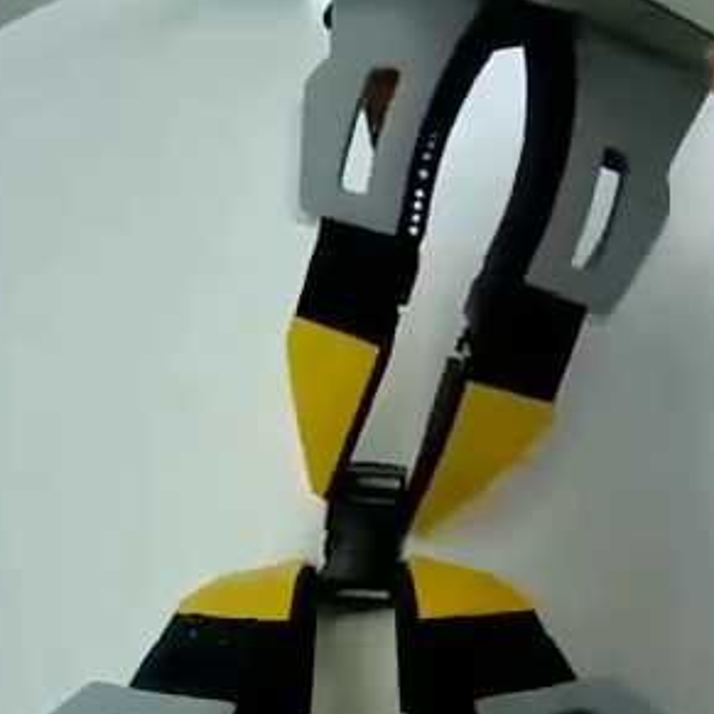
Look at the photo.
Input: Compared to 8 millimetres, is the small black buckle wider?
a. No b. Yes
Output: b
